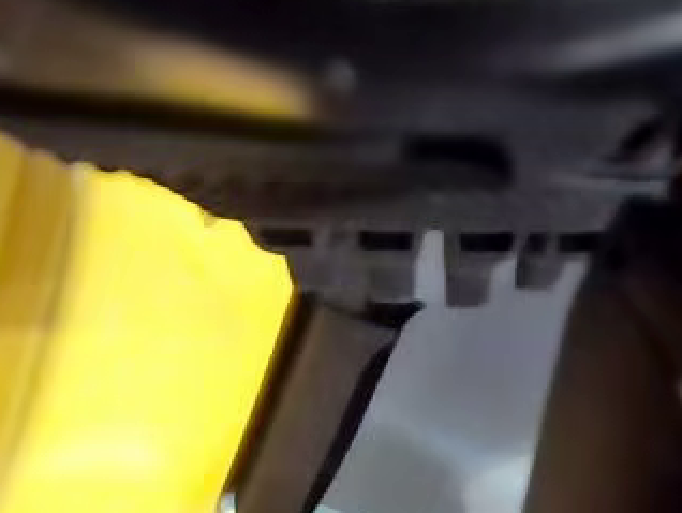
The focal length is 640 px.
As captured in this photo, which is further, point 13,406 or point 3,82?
point 13,406

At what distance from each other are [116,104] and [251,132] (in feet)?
0.035

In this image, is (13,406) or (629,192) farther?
(13,406)

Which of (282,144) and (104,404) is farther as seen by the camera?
(104,404)

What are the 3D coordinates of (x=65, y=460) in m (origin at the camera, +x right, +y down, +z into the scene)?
(-0.069, 0.052, 0.170)

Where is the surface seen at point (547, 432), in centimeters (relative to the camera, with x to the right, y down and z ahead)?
(2.0, 1.7, 5.9)

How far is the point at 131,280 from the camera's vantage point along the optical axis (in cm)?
16.7

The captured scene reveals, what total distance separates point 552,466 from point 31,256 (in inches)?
4.21

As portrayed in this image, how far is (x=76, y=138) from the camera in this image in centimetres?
6.3

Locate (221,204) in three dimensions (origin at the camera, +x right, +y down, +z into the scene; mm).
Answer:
(-13, -5, 77)

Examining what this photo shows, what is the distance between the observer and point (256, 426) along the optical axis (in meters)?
0.346

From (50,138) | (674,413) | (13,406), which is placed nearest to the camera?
(674,413)

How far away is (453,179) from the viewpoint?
0.062 meters

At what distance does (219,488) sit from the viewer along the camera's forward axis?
0.327 m

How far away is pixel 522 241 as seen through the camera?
0.078 m

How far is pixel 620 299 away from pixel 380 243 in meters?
0.041

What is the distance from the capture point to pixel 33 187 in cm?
12.8

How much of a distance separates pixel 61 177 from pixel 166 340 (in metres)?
0.081

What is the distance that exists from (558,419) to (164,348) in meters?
0.165

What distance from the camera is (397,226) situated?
76 mm

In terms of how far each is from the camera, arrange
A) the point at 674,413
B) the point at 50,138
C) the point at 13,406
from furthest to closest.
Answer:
1. the point at 13,406
2. the point at 50,138
3. the point at 674,413

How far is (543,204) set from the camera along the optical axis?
64 mm
